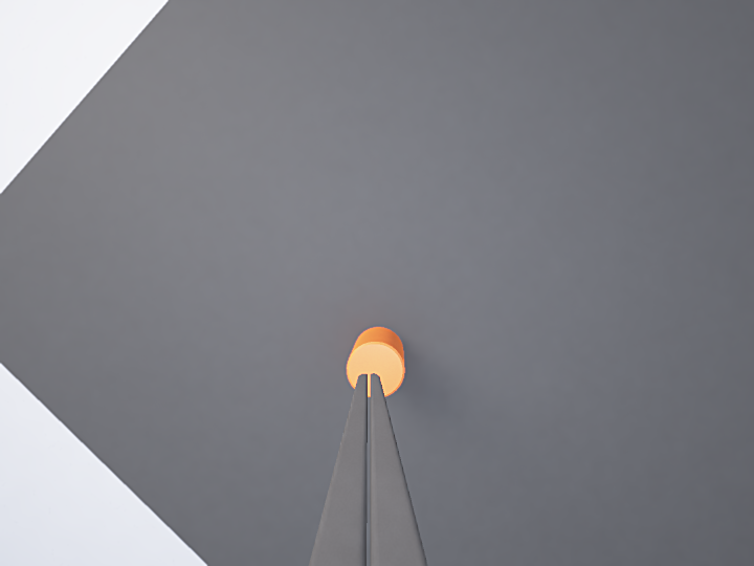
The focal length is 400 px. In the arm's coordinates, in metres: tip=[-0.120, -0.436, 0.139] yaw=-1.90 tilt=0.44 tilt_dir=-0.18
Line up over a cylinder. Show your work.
Cylinder: at (378, 358)
Where the gripper would land: (375, 346)
Error right in the image ~ 0.001 m
Error up in the image ~ -0.007 m
Image right, in the arm's axes = (cos(yaw), sin(yaw)) = (cos(-1.90), sin(-1.90)) = (-0.323, -0.946)
Image up, in the arm's axes = (-sin(yaw), cos(yaw)) = (0.946, -0.323)
Move = error right * image right + error up * image up = 0.001 * (-0.323, -0.946) + (-0.007) * (0.946, -0.323) = (-0.007, 0.001) m
Goal = tip + move = (-0.120, -0.436) + (-0.007, 0.001) = (-0.127, -0.435) m
Length of the move = sqrt((-0.007)**2 + 0.001**2) = 0.007 m
Lined up before moving (within 0.02 m)? 0.007 < 0.02, so yes
